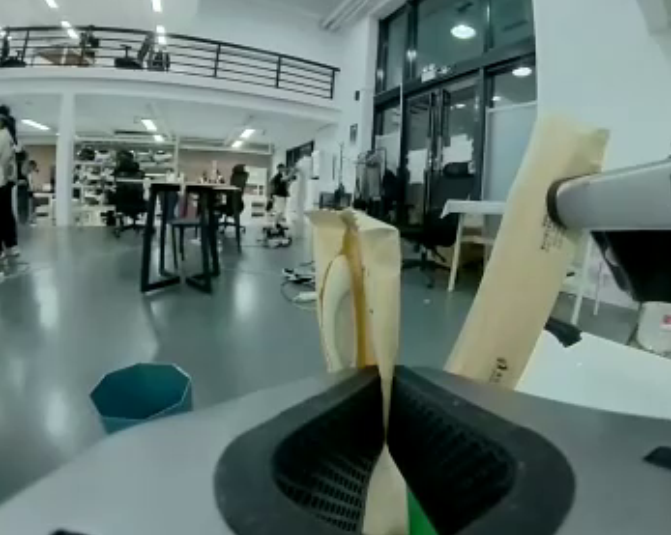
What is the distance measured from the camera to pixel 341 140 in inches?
237.82

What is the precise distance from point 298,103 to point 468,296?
5.346m

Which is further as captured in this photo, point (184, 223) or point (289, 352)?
point (184, 223)

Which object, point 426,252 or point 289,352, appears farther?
point 426,252

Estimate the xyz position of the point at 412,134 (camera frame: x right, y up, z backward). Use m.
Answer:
(1.321, 2.338, -4.644)

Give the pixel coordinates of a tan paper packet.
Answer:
(356, 292)

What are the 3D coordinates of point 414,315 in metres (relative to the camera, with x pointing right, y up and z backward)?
(0.517, -0.329, -1.890)

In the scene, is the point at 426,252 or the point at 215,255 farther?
the point at 426,252

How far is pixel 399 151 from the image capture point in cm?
488.2

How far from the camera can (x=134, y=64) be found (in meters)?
4.303

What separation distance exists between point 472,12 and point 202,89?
4.914 metres

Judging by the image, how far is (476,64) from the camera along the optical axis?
3094 millimetres

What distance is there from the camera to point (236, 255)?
325.7 centimetres

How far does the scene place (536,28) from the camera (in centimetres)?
206.4

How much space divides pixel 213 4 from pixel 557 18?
6.371m

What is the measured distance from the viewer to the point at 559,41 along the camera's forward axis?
1.904m

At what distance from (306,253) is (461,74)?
3.342 metres

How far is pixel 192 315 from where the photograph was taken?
1.706m
